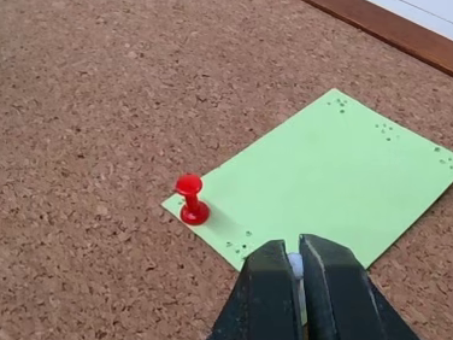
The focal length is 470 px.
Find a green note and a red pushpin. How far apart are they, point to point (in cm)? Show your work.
Green note: pixel (321, 183), depth ≈ 13.6 cm
Red pushpin: pixel (190, 200), depth ≈ 12.2 cm
Offset across the image ≈ 3.6 cm
Depth offset = 13.6 - 12.2 = 1.4 cm
Total distance = √(offset across the image² + depth offset²) = √(3.6² + 1.4²) = 3.9 cm
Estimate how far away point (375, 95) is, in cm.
16.4
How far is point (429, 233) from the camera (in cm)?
12.5
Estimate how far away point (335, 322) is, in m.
0.069
